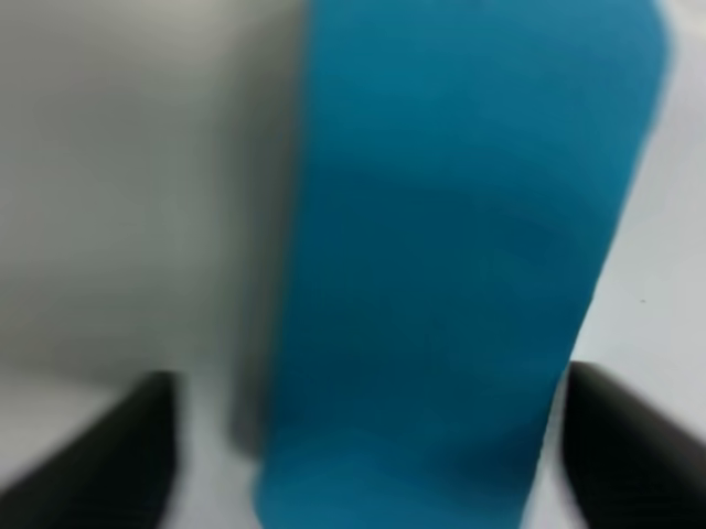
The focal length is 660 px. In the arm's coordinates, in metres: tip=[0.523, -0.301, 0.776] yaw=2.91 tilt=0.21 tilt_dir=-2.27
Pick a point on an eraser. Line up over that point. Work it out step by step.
Eraser: pixel (462, 265)
Going straight down, the gripper lands at: (373, 430)
Offset right in the image ≈ 0.016 m
Offset up in the image ≈ 0.032 m
Image right, in the arm's axes = (cos(yaw), sin(yaw)) = (cos(2.91), sin(2.91)) = (-0.973, 0.230)
Image up, in the arm's axes = (-sin(yaw), cos(yaw)) = (-0.230, -0.973)
Move = offset right × image right + offset up × image up = 0.016 × (-0.973, 0.230) + 0.032 × (-0.230, -0.973) = (-0.023, -0.027) m
New position = tip + move = (0.523, -0.301) + (-0.023, -0.027) = (0.500, -0.328) m
Length of the move = √((-0.023)² + (-0.027)²) = 0.035 m
Lined up already (within 0.02 m)? 0.035 ≥ 0.02, so no
